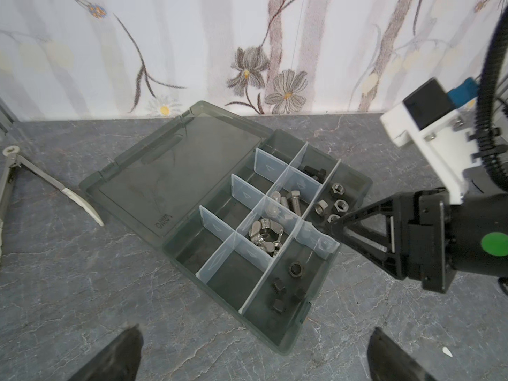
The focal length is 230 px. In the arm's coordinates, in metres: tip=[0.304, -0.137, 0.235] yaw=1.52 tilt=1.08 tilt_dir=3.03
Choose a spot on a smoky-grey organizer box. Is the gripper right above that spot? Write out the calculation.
Smoky-grey organizer box: pixel (189, 188)
Going straight down, the gripper lands at: (232, 367)
Offset right in the image ≈ -0.086 m
Offset up in the image ≈ 0.247 m
Image right, in the arm's axes = (cos(yaw), sin(yaw)) = (cos(1.52), sin(1.52)) = (0.051, 0.999)
Image up, in the arm's axes = (-sin(yaw), cos(yaw)) = (-0.999, 0.051)
Move = offset right · image right + offset up · image up = -0.086 · (0.051, 0.999) + 0.247 · (-0.999, 0.051) = (-0.251, -0.073) m
New position = tip + move = (0.304, -0.137) + (-0.251, -0.073) = (0.053, -0.210) m
Length of the move = √((-0.251)² + (-0.073)²) = 0.261 m
Lined up (within 0.02 m)? 0.261 ≥ 0.02, so no
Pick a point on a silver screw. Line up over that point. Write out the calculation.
Silver screw: pixel (293, 196)
Going straight down, the gripper lands at: (232, 367)
Offset right in the image ≈ 0.094 m
Offset up in the image ≈ 0.228 m
Image right, in the arm's axes = (cos(yaw), sin(yaw)) = (cos(1.52), sin(1.52)) = (0.051, 0.999)
Image up, in the arm's axes = (-sin(yaw), cos(yaw)) = (-0.999, 0.051)
Move = offset right · image right + offset up · image up = 0.094 · (0.051, 0.999) + 0.228 · (-0.999, 0.051) = (-0.223, 0.106) m
New position = tip + move = (0.304, -0.137) + (-0.223, 0.106) = (0.081, -0.031) m
Length of the move = √((-0.223)² + 0.106²) = 0.247 m
Lined up before moving (within 0.02 m)? 0.247 ≥ 0.02, so no
